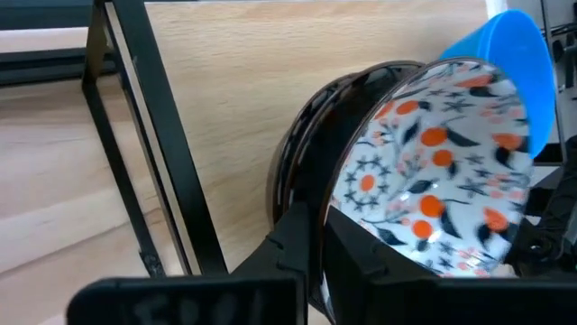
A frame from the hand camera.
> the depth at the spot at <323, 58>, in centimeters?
around 20 centimetres
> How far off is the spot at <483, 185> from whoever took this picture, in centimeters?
around 16 centimetres
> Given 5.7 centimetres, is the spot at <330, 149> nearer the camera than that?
no
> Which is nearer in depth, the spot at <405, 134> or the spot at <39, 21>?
the spot at <405, 134>
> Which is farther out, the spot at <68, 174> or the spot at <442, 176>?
the spot at <68, 174>
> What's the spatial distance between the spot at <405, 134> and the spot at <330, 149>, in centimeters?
around 7 centimetres
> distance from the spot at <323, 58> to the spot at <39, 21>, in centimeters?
around 24 centimetres
